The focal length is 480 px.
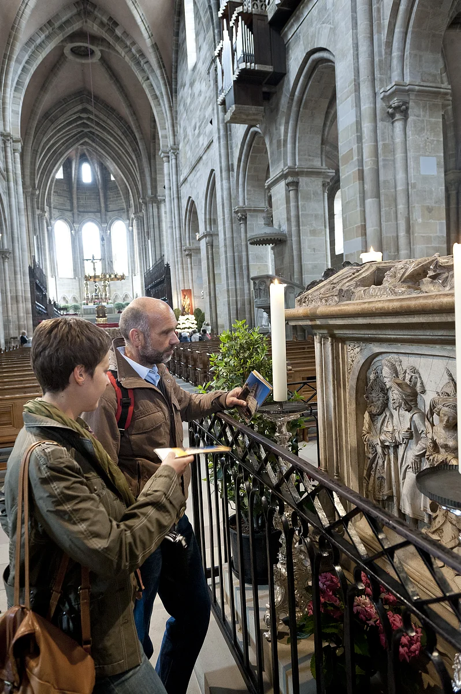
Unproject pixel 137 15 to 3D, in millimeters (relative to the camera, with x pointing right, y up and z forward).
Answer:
(-3871, 13745, 19766)

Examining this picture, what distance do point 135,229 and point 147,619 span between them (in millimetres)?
35904

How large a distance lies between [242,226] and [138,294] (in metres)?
23.5

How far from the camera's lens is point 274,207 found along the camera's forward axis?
11.8 m

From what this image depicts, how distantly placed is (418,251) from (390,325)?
6.14 metres

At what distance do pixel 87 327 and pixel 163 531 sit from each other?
1.82 ft

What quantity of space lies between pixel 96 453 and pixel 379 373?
128 centimetres

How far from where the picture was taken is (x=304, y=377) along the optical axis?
6.23m

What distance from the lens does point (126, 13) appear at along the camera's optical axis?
2070 centimetres

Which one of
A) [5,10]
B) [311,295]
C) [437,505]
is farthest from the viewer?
[5,10]

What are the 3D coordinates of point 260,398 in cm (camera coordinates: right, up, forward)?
(12, -20, 186)

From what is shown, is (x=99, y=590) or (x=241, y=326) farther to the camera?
(x=241, y=326)

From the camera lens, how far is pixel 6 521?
1201 mm

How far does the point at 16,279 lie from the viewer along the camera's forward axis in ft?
66.4

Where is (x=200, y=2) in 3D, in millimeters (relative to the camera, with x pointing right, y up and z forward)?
(-959, 11109, 15359)

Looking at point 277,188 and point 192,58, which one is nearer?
point 277,188

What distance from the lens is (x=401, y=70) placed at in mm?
7172

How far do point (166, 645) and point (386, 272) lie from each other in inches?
73.5

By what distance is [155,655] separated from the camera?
7.41ft

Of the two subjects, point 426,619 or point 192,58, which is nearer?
point 426,619

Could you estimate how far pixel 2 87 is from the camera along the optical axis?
19172mm

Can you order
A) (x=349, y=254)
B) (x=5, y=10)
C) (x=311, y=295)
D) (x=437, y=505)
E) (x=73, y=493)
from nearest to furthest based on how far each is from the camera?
1. (x=73, y=493)
2. (x=437, y=505)
3. (x=311, y=295)
4. (x=349, y=254)
5. (x=5, y=10)

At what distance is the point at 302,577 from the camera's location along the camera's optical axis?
2107 millimetres
